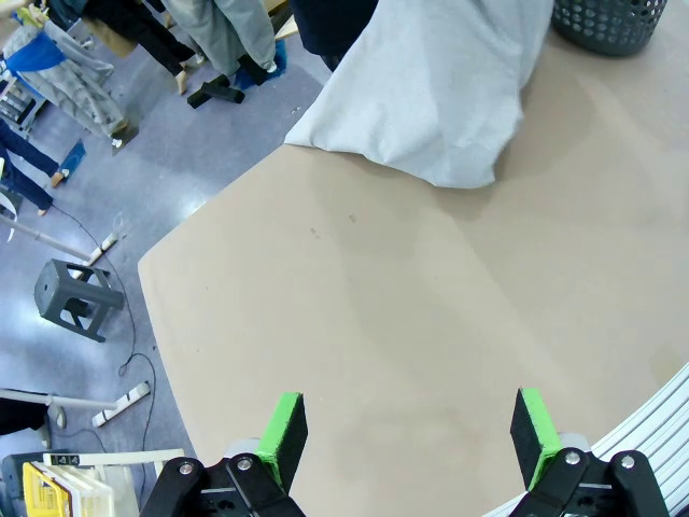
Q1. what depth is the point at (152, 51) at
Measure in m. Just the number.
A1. 1.90

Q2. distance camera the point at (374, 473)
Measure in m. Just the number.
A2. 0.41

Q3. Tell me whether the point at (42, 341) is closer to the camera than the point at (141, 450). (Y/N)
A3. N

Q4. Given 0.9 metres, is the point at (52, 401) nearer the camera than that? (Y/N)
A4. N

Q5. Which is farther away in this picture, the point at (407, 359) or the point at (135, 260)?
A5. point at (135, 260)

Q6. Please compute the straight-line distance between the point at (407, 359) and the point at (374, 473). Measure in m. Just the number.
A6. 0.14

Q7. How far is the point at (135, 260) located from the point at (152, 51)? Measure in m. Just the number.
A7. 1.26

